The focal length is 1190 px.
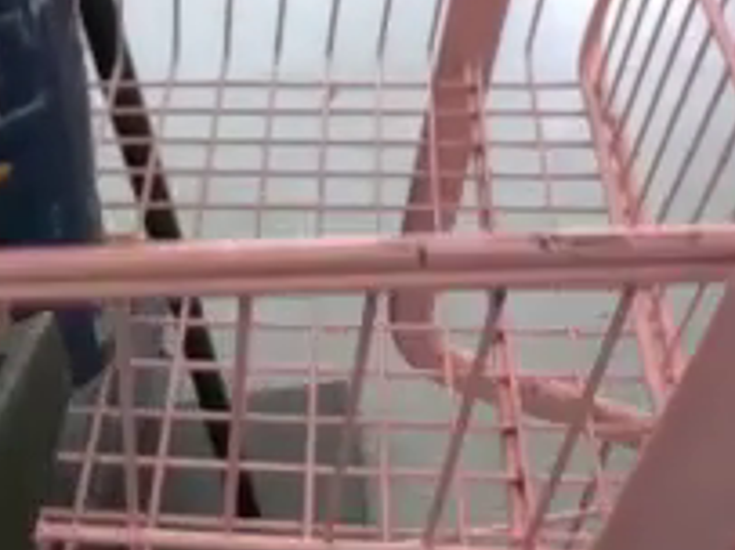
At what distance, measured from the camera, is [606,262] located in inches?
8.76

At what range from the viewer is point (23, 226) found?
35.2 centimetres

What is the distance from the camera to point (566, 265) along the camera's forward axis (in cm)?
22.3

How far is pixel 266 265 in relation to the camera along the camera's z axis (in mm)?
230
